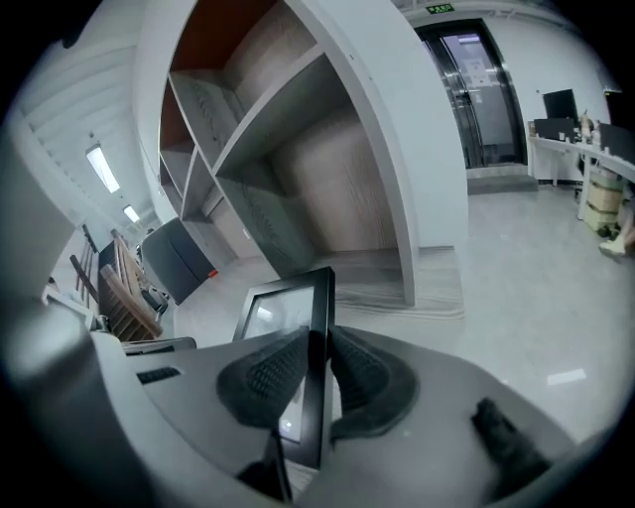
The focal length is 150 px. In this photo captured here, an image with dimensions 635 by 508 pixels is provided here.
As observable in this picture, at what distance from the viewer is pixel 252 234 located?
26.6 cm

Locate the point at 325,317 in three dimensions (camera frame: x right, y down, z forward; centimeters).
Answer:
(0.3, 5.1, 11.4)

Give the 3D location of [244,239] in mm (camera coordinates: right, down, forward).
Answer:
(-329, -61, 595)

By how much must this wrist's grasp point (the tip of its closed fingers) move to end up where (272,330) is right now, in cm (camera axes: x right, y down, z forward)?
(-3.9, 1.9, 2.1)

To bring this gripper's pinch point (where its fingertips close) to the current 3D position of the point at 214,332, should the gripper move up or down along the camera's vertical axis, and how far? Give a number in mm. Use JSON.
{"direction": "down", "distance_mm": 135}

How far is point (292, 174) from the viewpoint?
0.291m

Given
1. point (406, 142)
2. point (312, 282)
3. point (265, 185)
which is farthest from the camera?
point (265, 185)

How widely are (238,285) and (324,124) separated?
19.66 inches

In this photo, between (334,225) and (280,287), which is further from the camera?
(334,225)

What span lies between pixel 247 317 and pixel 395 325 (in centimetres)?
17.0

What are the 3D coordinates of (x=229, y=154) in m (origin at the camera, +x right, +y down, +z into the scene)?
(-0.130, -0.141, 0.168)

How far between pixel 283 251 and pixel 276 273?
50 mm

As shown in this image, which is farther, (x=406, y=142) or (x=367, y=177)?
(x=367, y=177)

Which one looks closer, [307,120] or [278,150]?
[307,120]

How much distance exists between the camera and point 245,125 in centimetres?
12.5

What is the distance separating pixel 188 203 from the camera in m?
0.420

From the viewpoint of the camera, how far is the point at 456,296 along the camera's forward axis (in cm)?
14.9

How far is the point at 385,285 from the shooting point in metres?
0.219

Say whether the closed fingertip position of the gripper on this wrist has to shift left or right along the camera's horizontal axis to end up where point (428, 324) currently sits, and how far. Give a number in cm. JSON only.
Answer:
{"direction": "right", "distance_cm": 13.0}

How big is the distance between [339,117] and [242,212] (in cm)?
23.0

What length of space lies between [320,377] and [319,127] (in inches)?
12.80

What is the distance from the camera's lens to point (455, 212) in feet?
0.607

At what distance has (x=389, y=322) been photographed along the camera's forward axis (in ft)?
0.550

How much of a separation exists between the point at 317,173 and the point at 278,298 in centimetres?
23.6

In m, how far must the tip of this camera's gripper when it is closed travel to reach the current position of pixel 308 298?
0.028

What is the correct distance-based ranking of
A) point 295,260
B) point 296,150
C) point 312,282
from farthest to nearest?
point 295,260 > point 296,150 > point 312,282

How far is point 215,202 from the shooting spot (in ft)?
1.688
